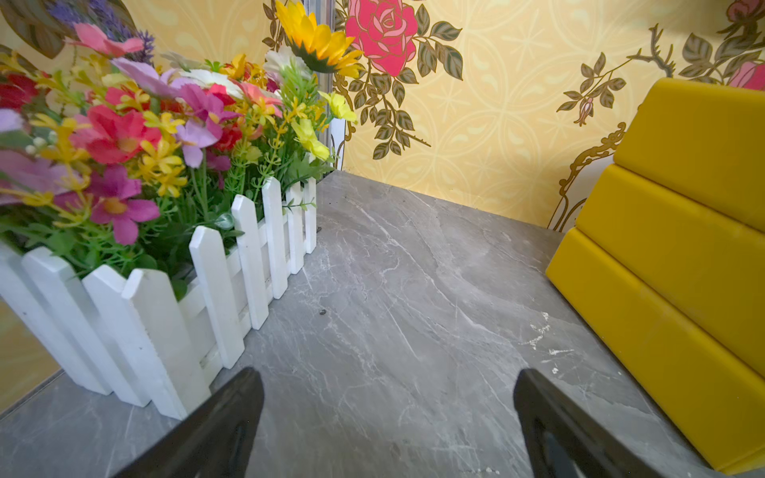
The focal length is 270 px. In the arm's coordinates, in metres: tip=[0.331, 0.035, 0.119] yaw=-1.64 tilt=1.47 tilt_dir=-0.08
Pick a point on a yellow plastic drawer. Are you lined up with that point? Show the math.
Yellow plastic drawer: at (694, 382)
Going straight down, the gripper lands: below the picture
Error right in the picture: about 0.254 m
Error up in the picture: about 0.063 m
Picture right, in the arm's axes = (cos(yaw), sin(yaw)) = (cos(-1.64), sin(-1.64)) = (-0.069, -0.998)
Picture up, in the arm's axes = (-sin(yaw), cos(yaw)) = (0.998, -0.069)
Move = error right * picture right + error up * picture up = 0.254 * (-0.069, -0.998) + 0.063 * (0.998, -0.069) = (0.045, -0.258) m
Goal = tip + move = (0.331, 0.035) + (0.045, -0.258) = (0.376, -0.223) m
Length of the move = sqrt(0.045^2 + (-0.258)^2) = 0.262 m
Lined up (within 0.02 m)? 0.262 >= 0.02, so no
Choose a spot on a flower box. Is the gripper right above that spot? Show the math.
Flower box: at (136, 344)
Going straight down, the gripper lands: below the picture
Error right in the picture: about -0.121 m
Error up in the picture: about 0.032 m
Picture right, in the arm's axes = (cos(yaw), sin(yaw)) = (cos(-1.64), sin(-1.64)) = (-0.069, -0.998)
Picture up, in the arm's axes = (-sin(yaw), cos(yaw)) = (0.998, -0.069)
Move = error right * picture right + error up * picture up = -0.121 * (-0.069, -0.998) + 0.032 * (0.998, -0.069) = (0.040, 0.119) m
Goal = tip + move = (0.331, 0.035) + (0.040, 0.119) = (0.371, 0.154) m
Length of the move = sqrt(0.040^2 + 0.119^2) = 0.126 m
Lined up (within 0.02 m)? 0.126 >= 0.02, so no
